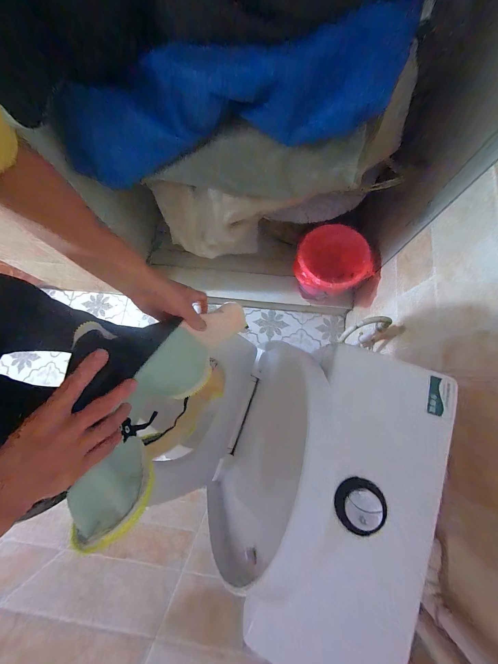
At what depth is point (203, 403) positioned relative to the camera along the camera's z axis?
1.762 feet

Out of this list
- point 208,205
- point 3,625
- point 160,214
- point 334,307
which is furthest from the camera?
point 334,307

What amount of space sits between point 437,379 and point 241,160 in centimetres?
59.7

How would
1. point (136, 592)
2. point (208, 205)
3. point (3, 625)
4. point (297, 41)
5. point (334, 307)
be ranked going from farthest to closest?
point (334, 307), point (208, 205), point (136, 592), point (3, 625), point (297, 41)

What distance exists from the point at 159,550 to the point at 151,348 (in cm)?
61.2

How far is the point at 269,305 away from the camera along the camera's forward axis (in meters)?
1.096

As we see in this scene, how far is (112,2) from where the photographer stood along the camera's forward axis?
392 mm

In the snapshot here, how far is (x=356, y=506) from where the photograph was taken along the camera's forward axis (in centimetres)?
25.0

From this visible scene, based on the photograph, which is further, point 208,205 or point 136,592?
point 208,205

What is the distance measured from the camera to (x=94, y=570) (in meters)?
0.506

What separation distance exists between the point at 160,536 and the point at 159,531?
0.071 ft

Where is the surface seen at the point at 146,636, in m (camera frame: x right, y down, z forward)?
(-0.178, 0.528, 0.398)

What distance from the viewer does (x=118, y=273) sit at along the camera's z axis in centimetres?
30.2

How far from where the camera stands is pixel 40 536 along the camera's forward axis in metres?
0.551

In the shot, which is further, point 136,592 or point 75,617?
point 136,592

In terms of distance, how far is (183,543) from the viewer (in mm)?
626

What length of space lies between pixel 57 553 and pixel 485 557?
0.855m

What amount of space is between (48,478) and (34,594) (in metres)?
0.459

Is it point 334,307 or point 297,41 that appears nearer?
point 297,41

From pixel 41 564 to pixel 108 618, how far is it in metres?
0.205

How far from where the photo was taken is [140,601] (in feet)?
1.507

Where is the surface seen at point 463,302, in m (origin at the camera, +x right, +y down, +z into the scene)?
(0.417, -0.057, 0.446)

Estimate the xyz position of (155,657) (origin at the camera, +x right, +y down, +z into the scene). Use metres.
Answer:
(-0.151, 0.524, 0.370)
